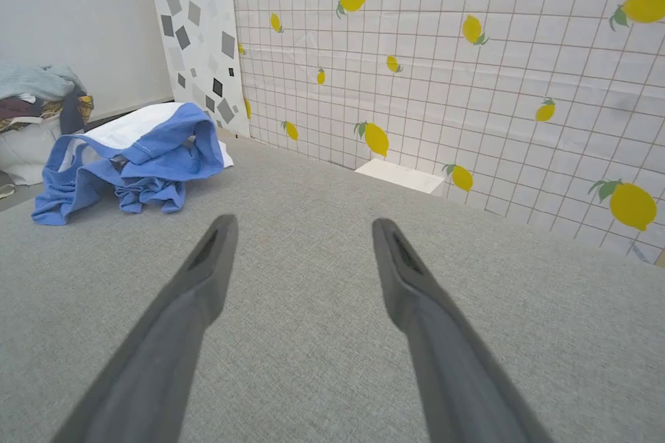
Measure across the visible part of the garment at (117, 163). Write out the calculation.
True span ≈ 23.2 cm
Endpoints: (43, 172), (222, 151)
Apparent span = sqrt((222 - 43)^2 + (172 - 151)^2) = 180 px
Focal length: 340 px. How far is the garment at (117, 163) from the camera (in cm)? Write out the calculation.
Distance from the camera = focal length * true span / apparent span = 340 * 23.2 / 180 = 43.8 cm
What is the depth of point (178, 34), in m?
1.398
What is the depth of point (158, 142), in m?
0.417
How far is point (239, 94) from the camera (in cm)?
131.5
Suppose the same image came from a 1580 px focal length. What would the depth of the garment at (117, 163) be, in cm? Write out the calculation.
Distance from the camera = focal length * true span / apparent span = 1580 * 23.2 / 180 = 203.6 cm
